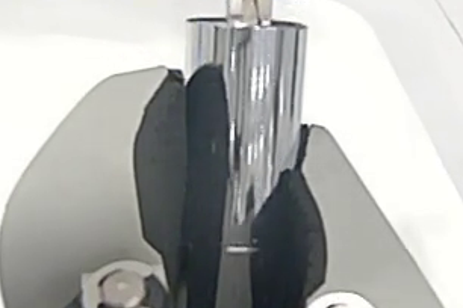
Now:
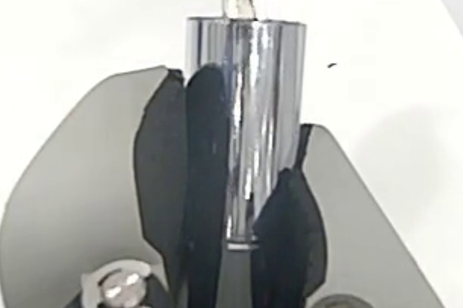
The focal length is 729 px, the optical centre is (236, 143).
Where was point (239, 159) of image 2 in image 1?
moved
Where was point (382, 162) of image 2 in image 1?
hidden
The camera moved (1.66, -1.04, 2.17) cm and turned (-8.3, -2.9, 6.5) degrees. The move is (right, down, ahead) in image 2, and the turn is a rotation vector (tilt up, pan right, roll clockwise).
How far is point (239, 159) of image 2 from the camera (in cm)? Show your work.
Match in image 1: it moved, so can't triangulate
Depth ≈ 11.5 cm
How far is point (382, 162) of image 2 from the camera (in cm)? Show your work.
Match in image 1: hidden, so can't triangulate
Depth ≈ 42.9 cm
